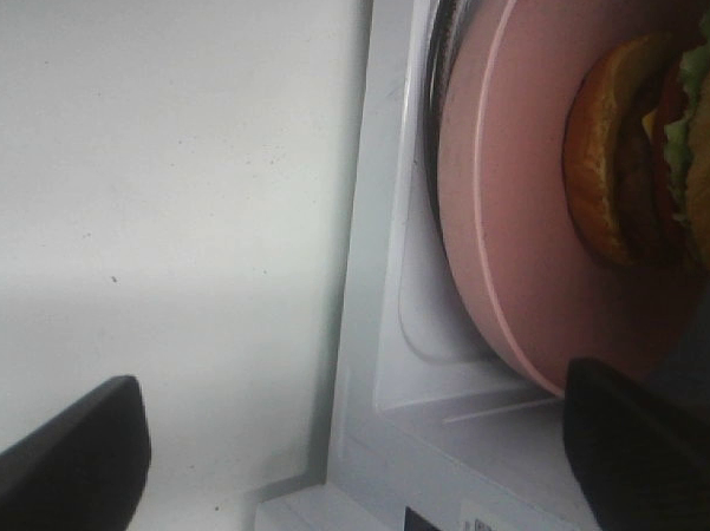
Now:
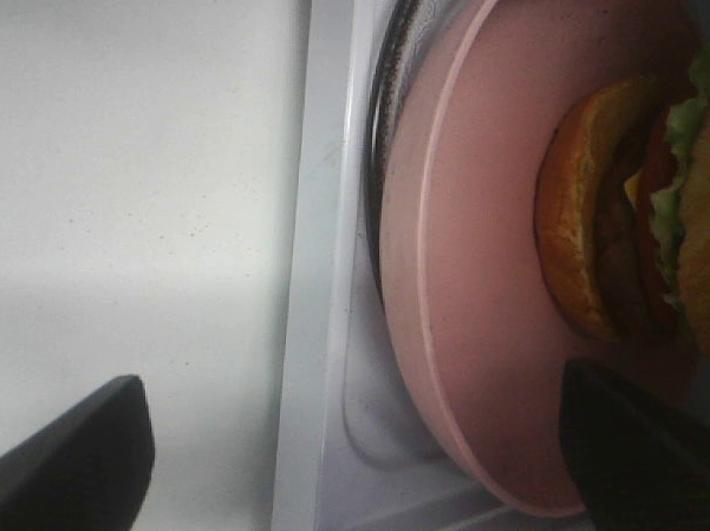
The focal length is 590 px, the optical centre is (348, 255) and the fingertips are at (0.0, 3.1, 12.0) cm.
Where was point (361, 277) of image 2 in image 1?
[416, 198]
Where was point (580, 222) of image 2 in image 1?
[603, 155]
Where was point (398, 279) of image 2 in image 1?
[454, 185]
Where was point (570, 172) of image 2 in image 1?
[596, 112]
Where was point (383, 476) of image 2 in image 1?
[432, 368]
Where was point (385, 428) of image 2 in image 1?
[434, 331]
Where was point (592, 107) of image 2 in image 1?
[616, 57]
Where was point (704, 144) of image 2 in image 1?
out of view
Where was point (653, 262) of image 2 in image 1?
[666, 185]
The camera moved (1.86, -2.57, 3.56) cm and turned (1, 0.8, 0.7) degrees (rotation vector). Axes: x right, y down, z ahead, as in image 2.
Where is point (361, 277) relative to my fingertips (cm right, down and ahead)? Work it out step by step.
Match in image 1: (416, 198)
Lens distortion: small
Without the rotation = (416, 198) rotated by (-1, -0.8, -0.7) degrees = (407, 208)
Parallax in y = 208 - 277 = -69 px
Pixels from centre = 208 - 255 = -47 px
Depth = (focal length * move down - pixels from centre * move ahead) / parallax = (590 * (-2.57) - (-47) * 3.56) / (-69) = (-1516.3 - (-167.32)) / (-69) = -1348.98 / (-69) = 19.6 cm
Right of the camera = (x - centre x) * depth / focal length = (361 - 348) * 19.6 / 590 = 0.4 cm
Down from the camera = (y - centre y) * depth / focal length = (277 - 255) * 19.6 / 590 = 0.7 cm
Offset = (right, down, depth) - fingertips = (0.4, 0.7, 19.6) - (0.0, 3.1, 12.0) = (0.4, -2.4, 7.6) cm
Is that point where the fingertips would close? no
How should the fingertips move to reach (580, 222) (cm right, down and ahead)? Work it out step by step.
Match in image 1: (603, 155)
Lens distortion: small
Without the rotation = (603, 155) rotated by (-1, -0.8, -0.7) degrees = (591, 163)
Parallax in y = 163 - 222 = -59 px
Pixels from centre = 163 - 255 = -92 px
Depth = (focal length * move down - pixels from centre * move ahead) / parallax = (590 * (-2.57) - (-92) * 3.56) / (-59) = (-1516.3 - (-327.52)) / (-59) = -1188.78 / (-59) = 20.1 cm
Right of the camera = (x - centre x) * depth / focal length = (580 - 348) * 20.1 / 590 = 7.9 cm
Down from the camera = (y - centre y) * depth / focal length = (222 - 255) * 20.1 / 590 = -1.1 cm
Offset = (right, down, depth) - fingertips = (7.9, -1.1, 20.1) - (0.0, 3.1, 12.0) = (7.9, -4.2, 8.1) cm
Is that point where the fingertips would close? no
